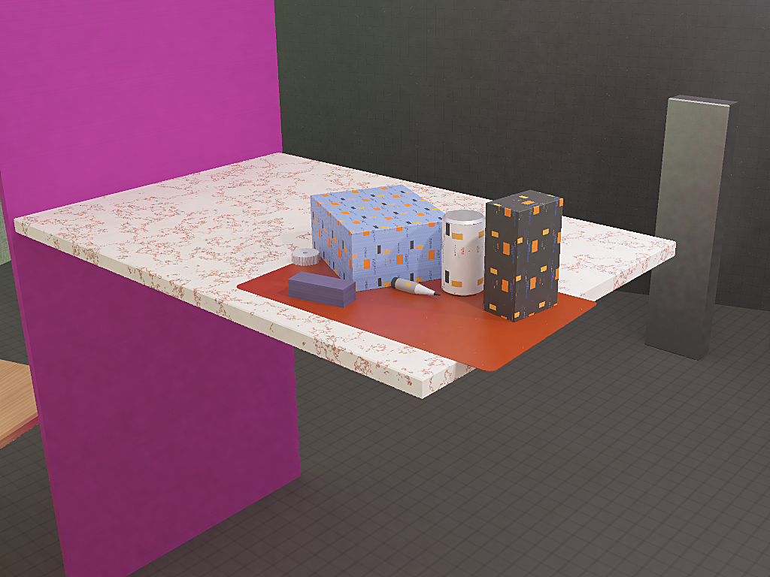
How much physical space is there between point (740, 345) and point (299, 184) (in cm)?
207.8

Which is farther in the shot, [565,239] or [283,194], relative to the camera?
[283,194]

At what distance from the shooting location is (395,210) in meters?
1.54

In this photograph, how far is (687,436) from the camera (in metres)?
2.86

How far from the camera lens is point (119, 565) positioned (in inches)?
89.63

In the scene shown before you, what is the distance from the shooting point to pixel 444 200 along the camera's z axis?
192.8cm

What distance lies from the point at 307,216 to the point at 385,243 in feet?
1.36

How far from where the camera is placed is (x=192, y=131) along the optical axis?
2127 millimetres

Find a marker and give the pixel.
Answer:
(411, 287)

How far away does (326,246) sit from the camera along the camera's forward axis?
157.8 centimetres

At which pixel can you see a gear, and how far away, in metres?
(305, 257), 1.582 metres

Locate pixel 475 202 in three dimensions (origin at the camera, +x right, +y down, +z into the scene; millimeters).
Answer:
(184, -175, 1915)

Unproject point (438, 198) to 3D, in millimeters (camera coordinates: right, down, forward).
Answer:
(109, -185, 1944)

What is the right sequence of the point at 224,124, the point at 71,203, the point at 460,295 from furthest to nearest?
the point at 224,124
the point at 71,203
the point at 460,295

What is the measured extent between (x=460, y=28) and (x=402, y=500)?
207.0 centimetres

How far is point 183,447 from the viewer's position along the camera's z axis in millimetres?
2338

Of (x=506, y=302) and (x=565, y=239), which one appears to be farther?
(x=565, y=239)

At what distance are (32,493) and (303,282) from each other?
1581mm

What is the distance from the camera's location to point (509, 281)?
1343 millimetres
